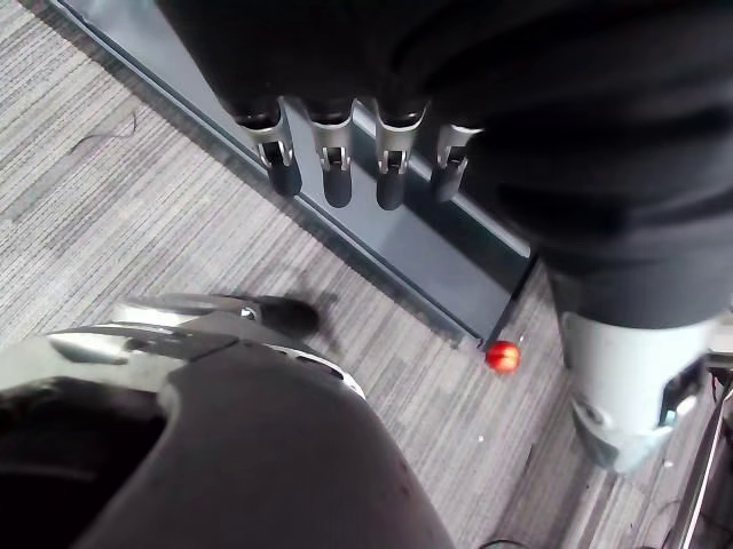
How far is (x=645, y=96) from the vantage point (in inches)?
2.76

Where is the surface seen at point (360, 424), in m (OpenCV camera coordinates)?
(-0.007, 0.059, 0.147)

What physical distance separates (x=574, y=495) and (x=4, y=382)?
87.4 centimetres

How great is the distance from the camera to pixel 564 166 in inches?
3.53

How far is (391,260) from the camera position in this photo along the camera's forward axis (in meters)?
0.50

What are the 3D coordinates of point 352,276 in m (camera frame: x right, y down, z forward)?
(-0.045, -0.016, 0.613)

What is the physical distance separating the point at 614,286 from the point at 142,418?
15.9cm

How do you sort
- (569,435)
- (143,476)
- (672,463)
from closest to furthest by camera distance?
(143,476)
(569,435)
(672,463)

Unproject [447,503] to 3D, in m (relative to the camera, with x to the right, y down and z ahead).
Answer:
(0.122, 0.385, 0.618)

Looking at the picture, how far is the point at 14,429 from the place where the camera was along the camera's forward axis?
102mm

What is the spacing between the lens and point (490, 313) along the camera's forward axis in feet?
1.76

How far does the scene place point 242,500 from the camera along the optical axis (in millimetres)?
90

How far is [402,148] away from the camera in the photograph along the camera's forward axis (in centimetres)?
17.7

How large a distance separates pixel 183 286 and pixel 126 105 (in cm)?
28.1

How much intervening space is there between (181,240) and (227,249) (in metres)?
0.07

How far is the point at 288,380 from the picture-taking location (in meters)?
0.15

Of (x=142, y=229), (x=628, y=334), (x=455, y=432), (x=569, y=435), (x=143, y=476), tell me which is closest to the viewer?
(x=143, y=476)

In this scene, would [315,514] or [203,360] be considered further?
[203,360]

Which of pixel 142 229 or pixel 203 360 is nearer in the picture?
pixel 203 360

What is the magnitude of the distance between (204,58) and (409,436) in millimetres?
627

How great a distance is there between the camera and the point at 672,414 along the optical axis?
0.15 m

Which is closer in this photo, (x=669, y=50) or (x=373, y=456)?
(x=669, y=50)

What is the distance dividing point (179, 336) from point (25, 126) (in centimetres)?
56.3
